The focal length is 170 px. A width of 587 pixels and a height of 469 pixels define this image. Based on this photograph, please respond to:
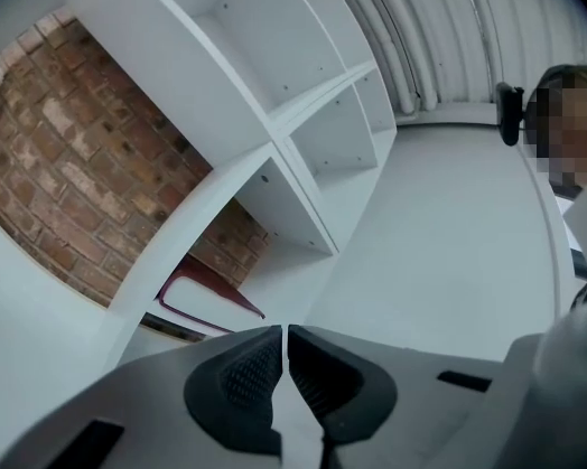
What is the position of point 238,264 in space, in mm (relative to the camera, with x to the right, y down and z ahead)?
(-189, 102, 553)

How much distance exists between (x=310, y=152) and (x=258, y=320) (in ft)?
1.873

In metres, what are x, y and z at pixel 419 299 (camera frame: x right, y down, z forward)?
(0.441, 0.219, 0.493)

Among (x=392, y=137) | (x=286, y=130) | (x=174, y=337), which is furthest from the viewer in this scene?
(x=392, y=137)

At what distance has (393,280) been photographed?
22.93 inches

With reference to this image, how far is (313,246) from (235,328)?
251 millimetres

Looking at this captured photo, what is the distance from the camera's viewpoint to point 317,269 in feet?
1.229

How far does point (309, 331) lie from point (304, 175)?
0.767 ft

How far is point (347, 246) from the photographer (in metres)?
0.782

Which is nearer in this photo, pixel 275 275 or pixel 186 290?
pixel 186 290

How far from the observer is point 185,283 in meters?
0.161

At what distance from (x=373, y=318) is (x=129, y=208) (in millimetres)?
805

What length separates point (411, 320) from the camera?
465 millimetres

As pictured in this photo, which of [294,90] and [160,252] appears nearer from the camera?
[160,252]

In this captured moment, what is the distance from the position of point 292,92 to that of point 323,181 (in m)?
0.303

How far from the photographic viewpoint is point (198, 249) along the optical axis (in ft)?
1.485

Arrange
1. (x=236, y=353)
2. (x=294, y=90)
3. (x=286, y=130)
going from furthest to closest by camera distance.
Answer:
(x=294, y=90) > (x=286, y=130) > (x=236, y=353)

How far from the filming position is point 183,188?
15.62 inches

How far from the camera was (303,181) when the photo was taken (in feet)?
0.873

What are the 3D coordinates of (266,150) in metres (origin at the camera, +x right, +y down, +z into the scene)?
(-0.035, -0.112, 0.212)

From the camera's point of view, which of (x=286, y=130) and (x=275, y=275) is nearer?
(x=286, y=130)

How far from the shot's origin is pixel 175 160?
368mm

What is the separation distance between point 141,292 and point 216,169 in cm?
27.8
